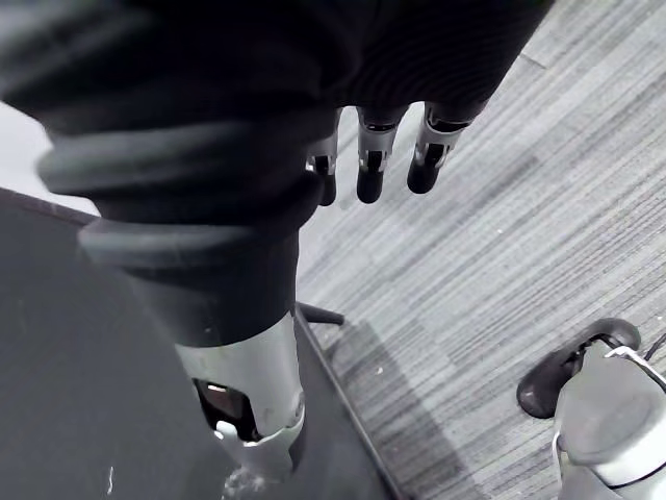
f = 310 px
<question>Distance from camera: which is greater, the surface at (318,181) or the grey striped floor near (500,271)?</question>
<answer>grey striped floor near (500,271)</answer>
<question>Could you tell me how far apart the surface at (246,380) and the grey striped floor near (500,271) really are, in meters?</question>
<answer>0.608</answer>
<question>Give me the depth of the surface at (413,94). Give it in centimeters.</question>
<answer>7.3</answer>
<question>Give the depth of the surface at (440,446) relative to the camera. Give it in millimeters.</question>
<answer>572</answer>
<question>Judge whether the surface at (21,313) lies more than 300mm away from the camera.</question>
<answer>No.</answer>
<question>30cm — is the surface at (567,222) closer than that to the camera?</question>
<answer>No.</answer>
